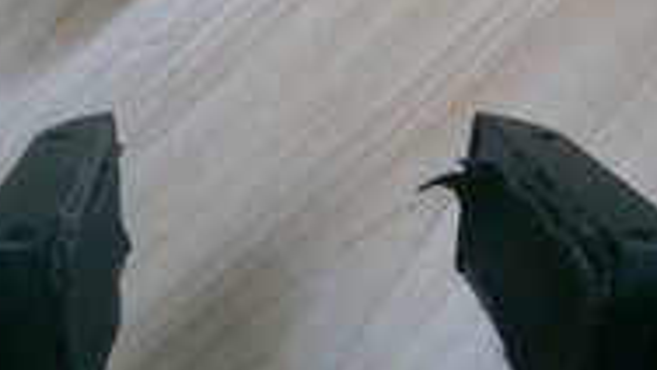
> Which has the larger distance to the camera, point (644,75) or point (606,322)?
Point (644,75)
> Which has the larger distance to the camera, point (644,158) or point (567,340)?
Point (644,158)
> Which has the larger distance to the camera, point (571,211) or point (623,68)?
Point (623,68)
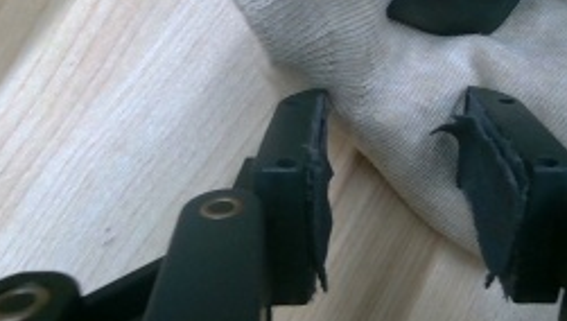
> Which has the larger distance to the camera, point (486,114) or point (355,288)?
Point (355,288)
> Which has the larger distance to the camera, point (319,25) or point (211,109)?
Point (211,109)
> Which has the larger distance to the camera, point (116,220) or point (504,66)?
Point (116,220)
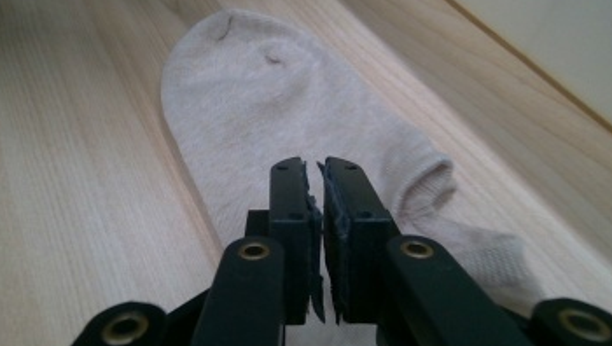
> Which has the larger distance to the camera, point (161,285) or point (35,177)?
Point (35,177)
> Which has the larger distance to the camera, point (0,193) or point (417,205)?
Point (0,193)
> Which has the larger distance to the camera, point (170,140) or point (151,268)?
Point (170,140)
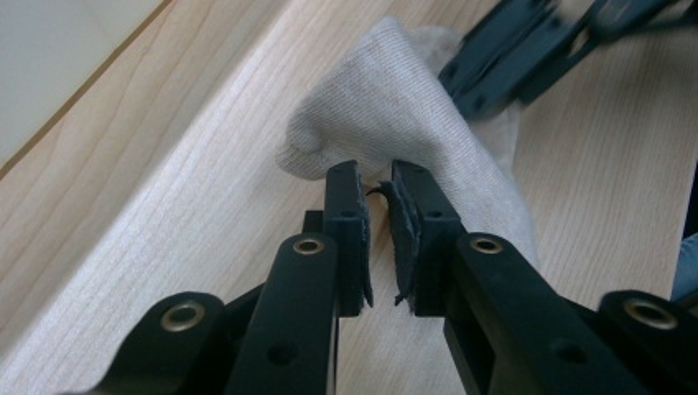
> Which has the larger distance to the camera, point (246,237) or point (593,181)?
Point (593,181)
